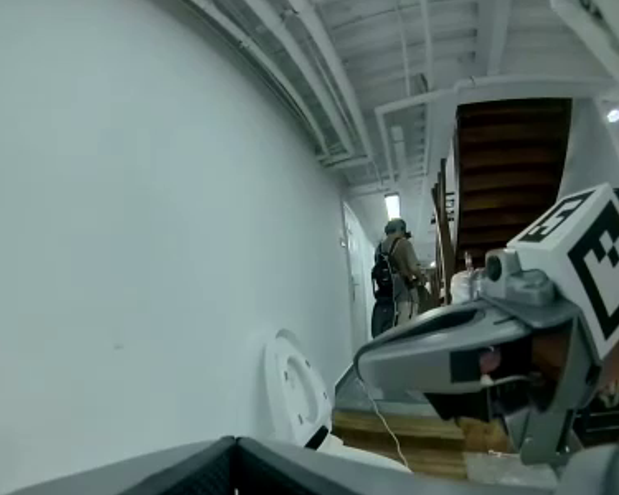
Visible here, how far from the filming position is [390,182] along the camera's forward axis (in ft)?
11.832

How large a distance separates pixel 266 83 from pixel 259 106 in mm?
341

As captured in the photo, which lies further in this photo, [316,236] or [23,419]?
[316,236]

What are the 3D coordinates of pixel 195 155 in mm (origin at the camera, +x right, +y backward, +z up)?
(-400, -876, 362)

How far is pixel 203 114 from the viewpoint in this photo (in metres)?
0.987

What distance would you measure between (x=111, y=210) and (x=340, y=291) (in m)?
2.303

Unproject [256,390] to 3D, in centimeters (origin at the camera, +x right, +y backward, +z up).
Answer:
(-20.0, -92.6, -60.3)

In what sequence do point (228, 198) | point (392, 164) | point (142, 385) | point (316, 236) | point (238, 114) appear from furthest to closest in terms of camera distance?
point (392, 164), point (316, 236), point (238, 114), point (228, 198), point (142, 385)

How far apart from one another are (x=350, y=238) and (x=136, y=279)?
3104 mm

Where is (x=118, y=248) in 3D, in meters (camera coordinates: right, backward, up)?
(-0.461, -0.501, 0.022)

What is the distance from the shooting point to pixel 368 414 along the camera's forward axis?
1753 mm

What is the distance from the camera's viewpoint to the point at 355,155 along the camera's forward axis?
268.9 centimetres

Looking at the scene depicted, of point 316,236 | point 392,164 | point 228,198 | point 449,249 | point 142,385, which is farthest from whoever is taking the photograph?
point 449,249

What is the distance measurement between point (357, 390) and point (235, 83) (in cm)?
258.3

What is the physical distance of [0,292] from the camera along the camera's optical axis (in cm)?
22.6

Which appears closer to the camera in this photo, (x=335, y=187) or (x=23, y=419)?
(x=23, y=419)

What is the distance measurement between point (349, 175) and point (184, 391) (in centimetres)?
342.8

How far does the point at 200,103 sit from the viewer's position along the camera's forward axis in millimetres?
981

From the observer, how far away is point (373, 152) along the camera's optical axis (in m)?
2.689

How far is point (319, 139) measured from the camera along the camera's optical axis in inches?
90.73

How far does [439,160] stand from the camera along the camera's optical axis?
3.127 m

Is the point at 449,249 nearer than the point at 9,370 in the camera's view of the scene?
No

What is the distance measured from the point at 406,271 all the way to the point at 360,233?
5.907 feet
